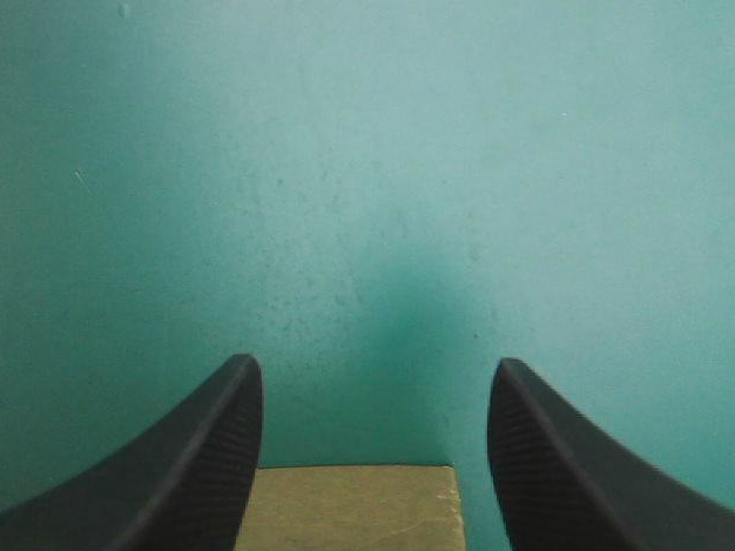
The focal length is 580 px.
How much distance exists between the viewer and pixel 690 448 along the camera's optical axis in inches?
11.00

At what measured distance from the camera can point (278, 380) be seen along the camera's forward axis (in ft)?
0.97

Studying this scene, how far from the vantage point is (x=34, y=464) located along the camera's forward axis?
1.005 feet

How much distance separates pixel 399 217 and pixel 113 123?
158mm

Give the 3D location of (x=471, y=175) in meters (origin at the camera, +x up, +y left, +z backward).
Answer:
(0.050, -0.052, -0.288)

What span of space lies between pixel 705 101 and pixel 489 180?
10.9 centimetres

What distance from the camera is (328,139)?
294mm

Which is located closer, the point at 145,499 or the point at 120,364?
the point at 145,499

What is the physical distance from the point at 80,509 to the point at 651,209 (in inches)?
10.93

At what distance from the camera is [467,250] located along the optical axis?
11.35 inches

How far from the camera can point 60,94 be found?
304mm

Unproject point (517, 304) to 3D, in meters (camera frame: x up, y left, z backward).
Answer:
(-0.014, -0.074, -0.286)

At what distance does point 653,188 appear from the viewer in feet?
0.92

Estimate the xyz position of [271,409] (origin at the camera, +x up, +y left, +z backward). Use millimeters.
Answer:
(-67, 48, -297)

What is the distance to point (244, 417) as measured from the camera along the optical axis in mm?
109

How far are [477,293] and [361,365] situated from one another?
0.07 m

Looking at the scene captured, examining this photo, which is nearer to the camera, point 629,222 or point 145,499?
point 145,499

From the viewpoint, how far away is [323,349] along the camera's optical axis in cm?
29.5

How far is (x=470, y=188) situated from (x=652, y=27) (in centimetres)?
11.7

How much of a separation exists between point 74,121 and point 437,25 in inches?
7.68
